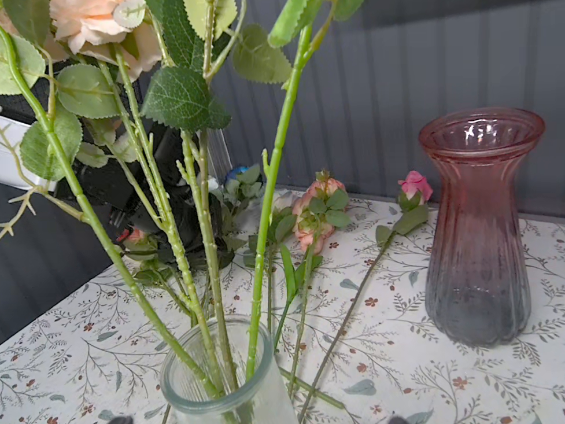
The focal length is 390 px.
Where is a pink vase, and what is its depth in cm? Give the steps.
Location: (495, 281)
Edge pixels: (465, 343), (483, 108)
Span in pixels = sqrt((483 - 465)**2 + (343 - 108)**2) = 236 px
Actual span ~ 22.5 cm
Distance = focal length * actual span / span in pixels = 390 * 22.5 / 236 = 37.2 cm
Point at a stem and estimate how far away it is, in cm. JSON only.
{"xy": [342, 330], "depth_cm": 47.2}
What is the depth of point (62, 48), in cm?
26.4
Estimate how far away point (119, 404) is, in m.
0.475
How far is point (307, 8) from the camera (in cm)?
14.9
